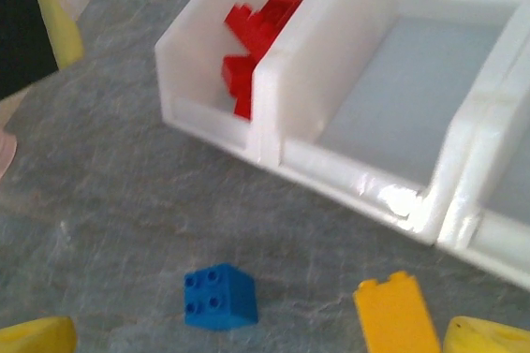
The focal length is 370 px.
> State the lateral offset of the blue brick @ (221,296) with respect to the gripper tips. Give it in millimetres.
Left: 23 mm.
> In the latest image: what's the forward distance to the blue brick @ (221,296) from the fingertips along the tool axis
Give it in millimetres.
101 mm.
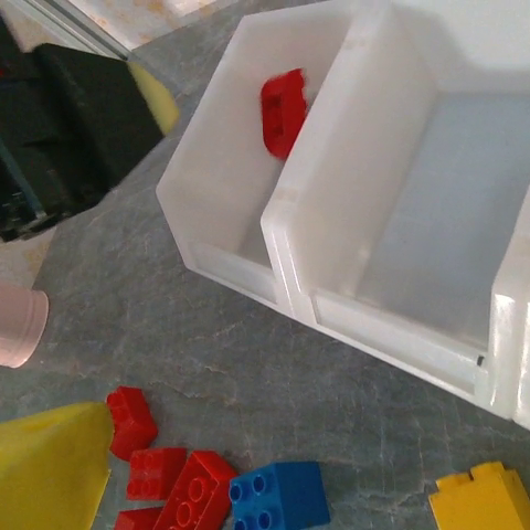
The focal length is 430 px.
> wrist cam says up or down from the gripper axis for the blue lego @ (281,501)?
Down.
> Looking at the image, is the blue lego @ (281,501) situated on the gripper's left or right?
Left.
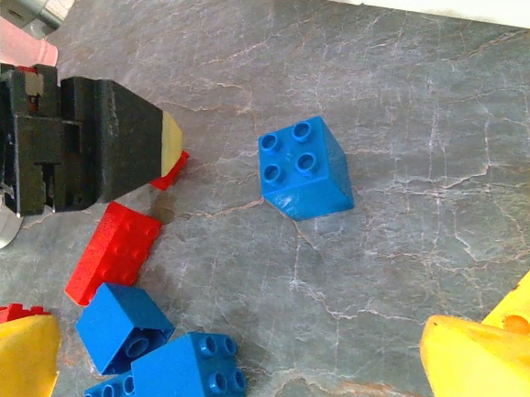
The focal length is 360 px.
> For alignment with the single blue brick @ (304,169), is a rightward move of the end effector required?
Yes.
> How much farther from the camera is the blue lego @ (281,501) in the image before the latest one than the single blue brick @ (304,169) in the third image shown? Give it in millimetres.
55 mm.
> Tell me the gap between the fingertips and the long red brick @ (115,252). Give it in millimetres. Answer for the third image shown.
144 mm.
